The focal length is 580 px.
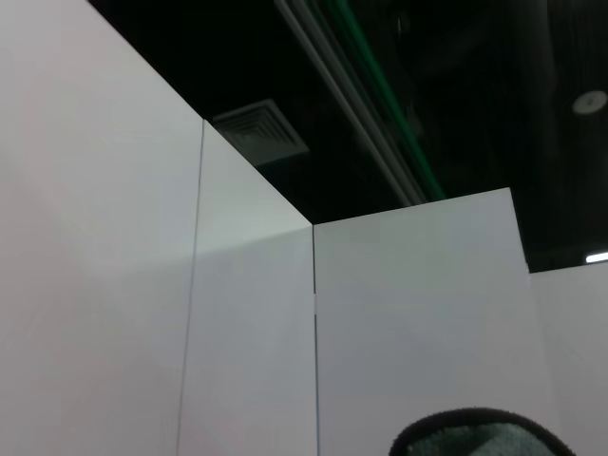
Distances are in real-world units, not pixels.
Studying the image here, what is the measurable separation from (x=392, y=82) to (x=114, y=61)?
228.4 cm

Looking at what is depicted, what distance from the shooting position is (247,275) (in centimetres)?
90.4

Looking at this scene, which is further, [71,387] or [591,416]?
[591,416]

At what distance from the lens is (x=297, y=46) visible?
249.9cm

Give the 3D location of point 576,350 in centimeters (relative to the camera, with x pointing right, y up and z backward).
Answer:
(69.7, -30.0, -146.3)

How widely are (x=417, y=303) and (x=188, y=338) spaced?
475mm

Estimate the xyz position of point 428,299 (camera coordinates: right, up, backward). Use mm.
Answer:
(235, -124, -1039)

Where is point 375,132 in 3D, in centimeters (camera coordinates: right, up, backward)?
(39.5, 49.7, -293.1)

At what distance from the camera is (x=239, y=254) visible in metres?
0.896

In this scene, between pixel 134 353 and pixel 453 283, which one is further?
pixel 453 283

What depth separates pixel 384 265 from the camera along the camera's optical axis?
110.0 cm

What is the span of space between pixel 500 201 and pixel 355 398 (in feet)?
1.474

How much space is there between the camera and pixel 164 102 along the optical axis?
78.9cm

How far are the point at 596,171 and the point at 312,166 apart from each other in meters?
1.737

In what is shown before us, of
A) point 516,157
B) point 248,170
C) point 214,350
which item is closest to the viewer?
point 214,350

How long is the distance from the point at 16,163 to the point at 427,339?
720mm

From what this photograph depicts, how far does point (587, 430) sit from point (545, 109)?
7.012 feet

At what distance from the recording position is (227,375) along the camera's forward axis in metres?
0.788

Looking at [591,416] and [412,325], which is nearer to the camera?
[412,325]

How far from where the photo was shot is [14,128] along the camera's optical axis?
0.539 meters

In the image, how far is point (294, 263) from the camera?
107.4 centimetres

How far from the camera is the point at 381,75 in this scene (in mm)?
2698

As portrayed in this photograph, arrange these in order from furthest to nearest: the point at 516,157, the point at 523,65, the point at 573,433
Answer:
the point at 516,157
the point at 523,65
the point at 573,433
